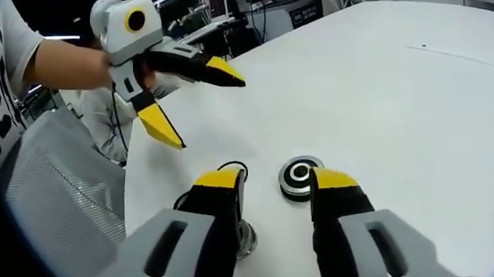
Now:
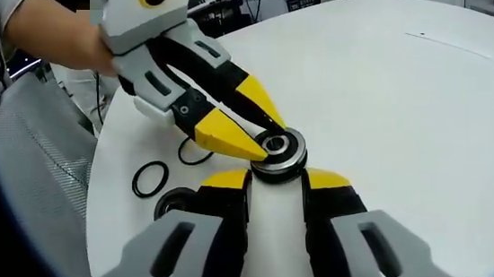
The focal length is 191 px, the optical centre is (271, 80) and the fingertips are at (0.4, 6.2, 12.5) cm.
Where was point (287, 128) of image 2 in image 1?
[308, 158]
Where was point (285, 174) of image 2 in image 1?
[305, 196]
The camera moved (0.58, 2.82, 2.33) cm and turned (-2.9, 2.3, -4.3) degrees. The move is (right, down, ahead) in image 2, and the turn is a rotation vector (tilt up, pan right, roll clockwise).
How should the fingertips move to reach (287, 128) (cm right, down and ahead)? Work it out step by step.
Same point in image 1: (308, 158)
Lens distortion: too large to triangulate
Depth by eye ≈ 13.9 cm
Right of the camera ≈ 1.3 cm
Down from the camera ≈ 3.6 cm
From the fingertips = (right, down, depth) - fingertips = (1.3, 3.6, 13.9) - (0.4, 6.2, 12.5) = (0.9, -2.6, 1.4) cm
Between the fingers? no
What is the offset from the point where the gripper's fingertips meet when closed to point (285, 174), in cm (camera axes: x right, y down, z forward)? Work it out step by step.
Same point in image 1: (305, 196)
Lens distortion: too large to triangulate
Depth by eye ≈ 11.4 cm
Right of the camera ≈ 1.0 cm
Down from the camera ≈ 6.1 cm
From the fingertips = (right, down, depth) - fingertips = (1.0, 6.1, 11.4) - (0.4, 6.2, 12.5) = (0.6, -0.1, -1.1) cm
Between the fingers? yes
